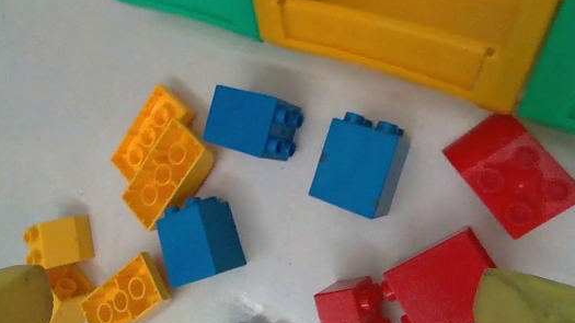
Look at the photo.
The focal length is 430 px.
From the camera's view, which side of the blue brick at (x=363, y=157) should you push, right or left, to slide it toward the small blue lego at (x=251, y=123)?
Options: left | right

right

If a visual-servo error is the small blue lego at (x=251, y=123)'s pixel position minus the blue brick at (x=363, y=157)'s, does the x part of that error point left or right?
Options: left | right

left

